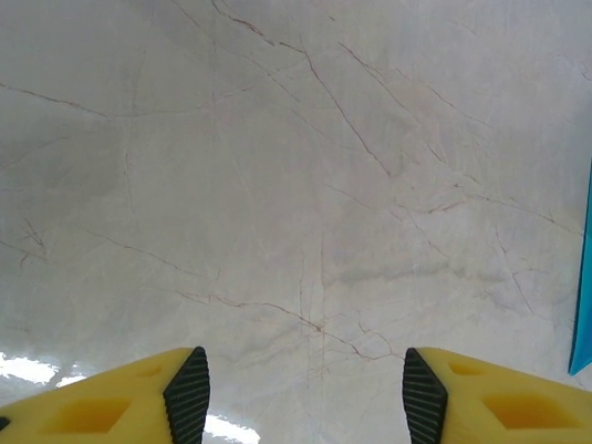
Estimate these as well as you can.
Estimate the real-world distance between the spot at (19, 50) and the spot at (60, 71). 1.1 centimetres.
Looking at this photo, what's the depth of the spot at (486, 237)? 20.8 centimetres.
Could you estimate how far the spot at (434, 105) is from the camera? 18.3 centimetres.
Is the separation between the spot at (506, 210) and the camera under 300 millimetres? Yes.
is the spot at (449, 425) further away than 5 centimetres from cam Yes.
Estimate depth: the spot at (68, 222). 12.6 centimetres.
